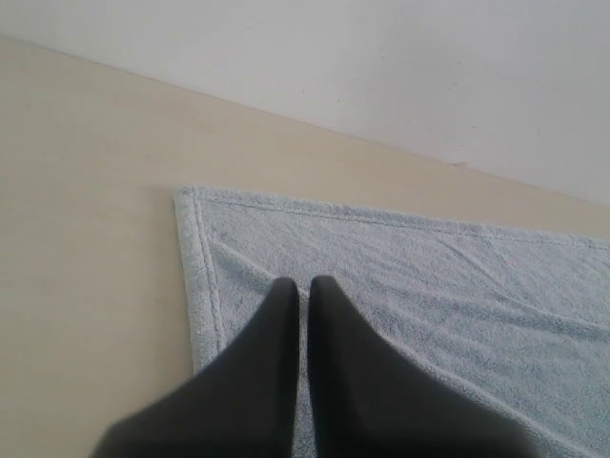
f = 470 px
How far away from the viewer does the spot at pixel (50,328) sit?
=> approximately 29.5cm
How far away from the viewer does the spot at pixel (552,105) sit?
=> approximately 69.0cm
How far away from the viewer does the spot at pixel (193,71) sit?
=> approximately 65.0cm
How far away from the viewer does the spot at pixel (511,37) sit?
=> approximately 62.3cm
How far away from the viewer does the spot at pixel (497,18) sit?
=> approximately 60.7cm
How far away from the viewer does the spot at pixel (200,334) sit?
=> approximately 32.4cm
